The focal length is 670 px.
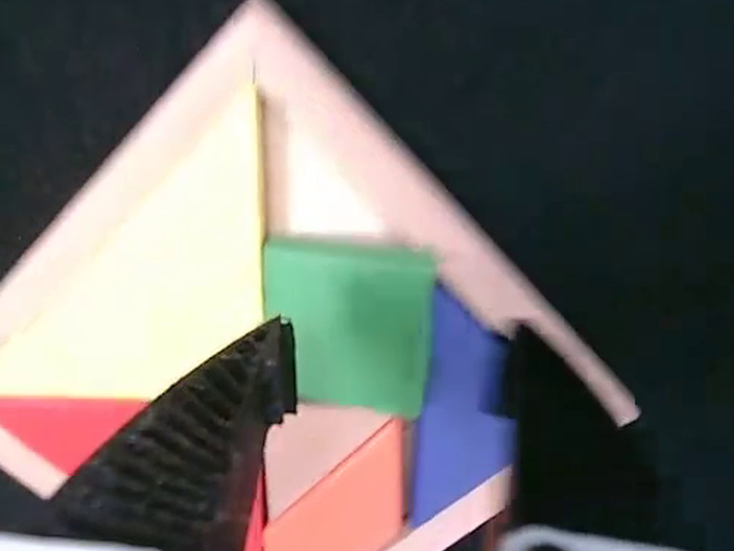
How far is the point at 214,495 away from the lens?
0.089 meters

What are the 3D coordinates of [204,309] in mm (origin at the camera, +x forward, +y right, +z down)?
(152, -37, 8)

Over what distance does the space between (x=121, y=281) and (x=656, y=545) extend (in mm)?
116

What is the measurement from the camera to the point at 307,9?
0.135 meters

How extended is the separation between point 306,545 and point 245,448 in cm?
9.0

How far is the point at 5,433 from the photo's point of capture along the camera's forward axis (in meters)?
0.167

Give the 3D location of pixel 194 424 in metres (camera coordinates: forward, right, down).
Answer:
(0.102, -0.026, 0.023)

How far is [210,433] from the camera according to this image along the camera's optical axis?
0.100 metres

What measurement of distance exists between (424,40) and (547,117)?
1.24 inches

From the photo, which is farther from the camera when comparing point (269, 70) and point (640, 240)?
point (640, 240)

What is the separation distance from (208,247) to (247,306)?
0.053 ft

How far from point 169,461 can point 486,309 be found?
8.9 centimetres

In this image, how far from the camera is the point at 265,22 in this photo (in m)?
0.128

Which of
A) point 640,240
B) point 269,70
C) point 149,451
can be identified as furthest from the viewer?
point 640,240

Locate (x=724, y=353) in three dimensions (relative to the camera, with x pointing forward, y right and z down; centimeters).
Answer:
(16.9, 8.7, 1.9)

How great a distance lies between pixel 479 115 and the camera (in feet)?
0.476

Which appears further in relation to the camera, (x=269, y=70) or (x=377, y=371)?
(x=377, y=371)

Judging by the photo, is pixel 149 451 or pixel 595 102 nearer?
pixel 149 451

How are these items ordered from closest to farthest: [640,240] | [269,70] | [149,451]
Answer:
[149,451], [269,70], [640,240]

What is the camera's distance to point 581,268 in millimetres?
159

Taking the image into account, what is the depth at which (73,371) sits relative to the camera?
0.158 m

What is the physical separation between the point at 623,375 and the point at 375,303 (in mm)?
68

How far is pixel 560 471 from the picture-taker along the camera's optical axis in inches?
3.70
